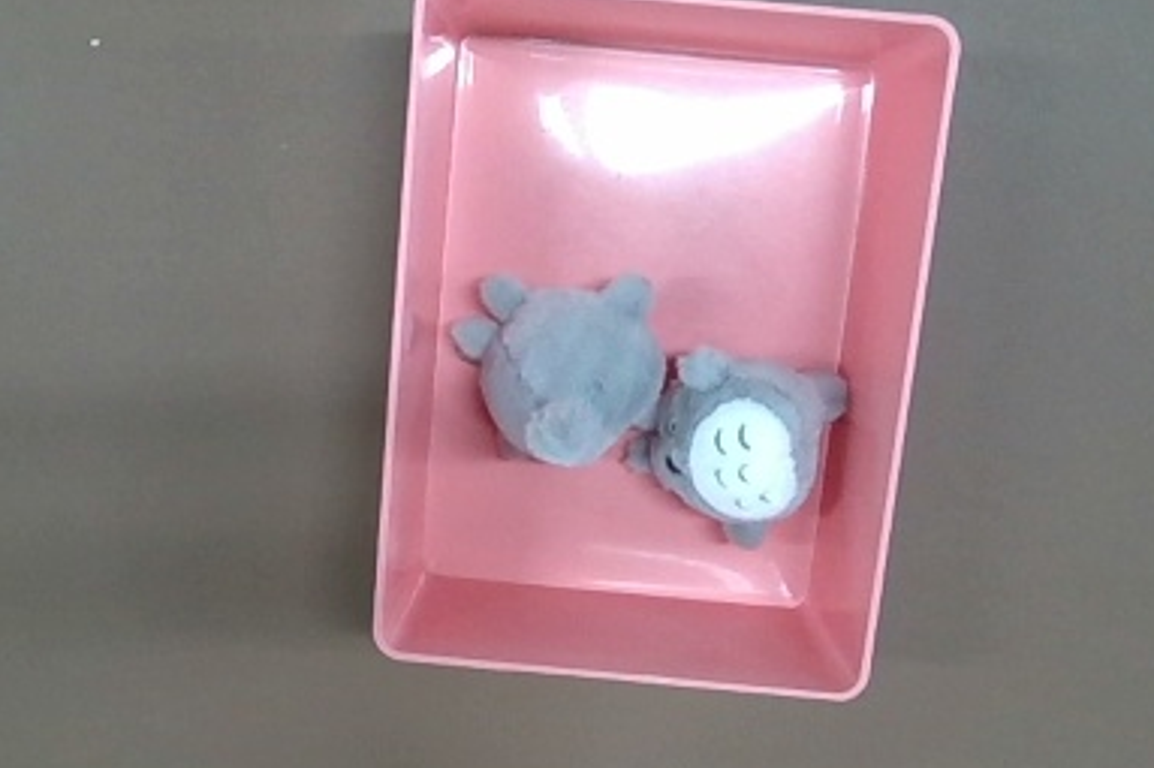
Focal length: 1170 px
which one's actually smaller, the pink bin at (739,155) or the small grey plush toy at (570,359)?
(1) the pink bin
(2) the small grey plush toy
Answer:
2
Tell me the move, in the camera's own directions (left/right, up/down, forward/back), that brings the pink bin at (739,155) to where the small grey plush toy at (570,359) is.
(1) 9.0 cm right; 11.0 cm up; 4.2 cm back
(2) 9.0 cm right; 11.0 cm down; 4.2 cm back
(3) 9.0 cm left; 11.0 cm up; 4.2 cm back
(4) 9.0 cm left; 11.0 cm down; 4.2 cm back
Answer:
4
